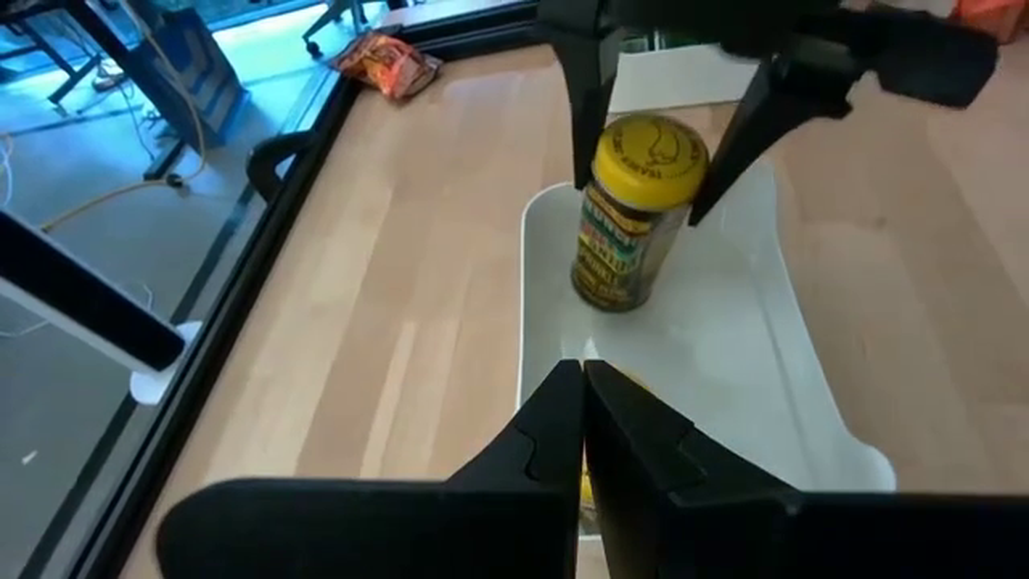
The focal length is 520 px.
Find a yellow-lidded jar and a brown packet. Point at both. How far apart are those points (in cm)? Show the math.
Yellow-lidded jar: at (651, 151), depth ≈ 22.2 cm
Brown packet: at (380, 61), depth ≈ 58.9 cm
Difference in the image plane ≈ 29.6 cm
Depth difference = 58.9 - 22.2 = 36.7 cm
Straight-line distance = sqrt(difference in the image plane^2 + depth difference^2) = sqrt(29.6^2 + 36.7^2) = 47.1 cm
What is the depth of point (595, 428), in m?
0.088
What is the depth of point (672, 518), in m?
0.056
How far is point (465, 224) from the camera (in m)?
0.433
